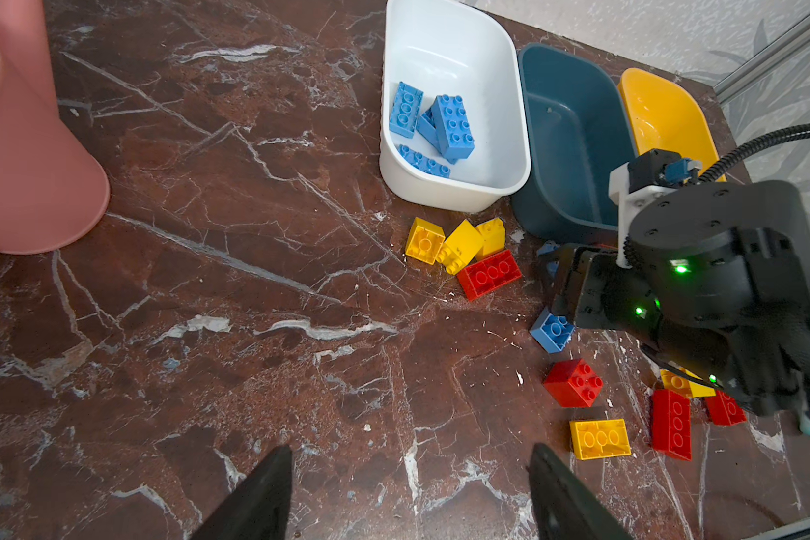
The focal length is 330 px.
Question: Does the yellow block near x=600, y=438 sit on the left-hand side of the gripper in this picture?
Answer: no

Question: Does the small yellow brick near x=427, y=235 sit on the left-hand side of the gripper in this picture?
Answer: no

Question: Would moving the gripper 20 cm in its pointing direction leave it still before the small yellow brick near x=427, y=235?
Answer: yes

Question: The yellow block near x=600, y=438: how far in front of the fingers, along the direction the hand points? Answer in centimeters.
Answer: roughly 16.7 cm

